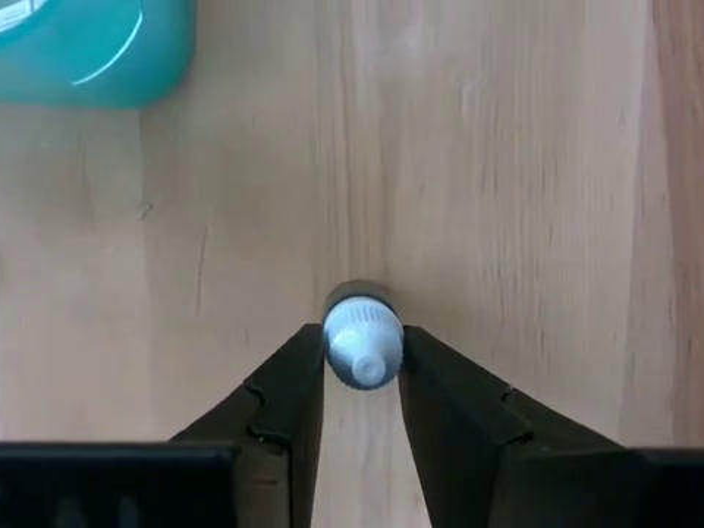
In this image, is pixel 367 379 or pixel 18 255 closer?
pixel 367 379

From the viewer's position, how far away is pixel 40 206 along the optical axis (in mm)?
129

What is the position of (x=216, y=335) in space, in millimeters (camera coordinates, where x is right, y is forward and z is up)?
(-39, 133, -20)

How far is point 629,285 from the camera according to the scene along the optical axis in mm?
135

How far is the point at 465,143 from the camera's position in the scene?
132 millimetres

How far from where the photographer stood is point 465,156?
13.2cm

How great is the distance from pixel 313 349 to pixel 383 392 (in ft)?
0.175

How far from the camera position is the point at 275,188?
13.1cm

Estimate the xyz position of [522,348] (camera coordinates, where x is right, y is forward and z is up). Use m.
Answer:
(0.048, 0.136, -0.024)

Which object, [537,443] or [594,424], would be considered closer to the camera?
[537,443]

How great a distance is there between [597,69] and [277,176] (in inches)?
3.60

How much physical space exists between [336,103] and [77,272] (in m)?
0.087

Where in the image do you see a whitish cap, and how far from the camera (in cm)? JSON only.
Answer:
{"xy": [364, 345], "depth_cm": 9.4}

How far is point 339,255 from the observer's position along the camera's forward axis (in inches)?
5.22

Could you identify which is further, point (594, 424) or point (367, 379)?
point (594, 424)

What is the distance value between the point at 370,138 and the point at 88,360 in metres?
0.102

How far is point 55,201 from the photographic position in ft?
0.425

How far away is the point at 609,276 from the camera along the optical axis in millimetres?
135
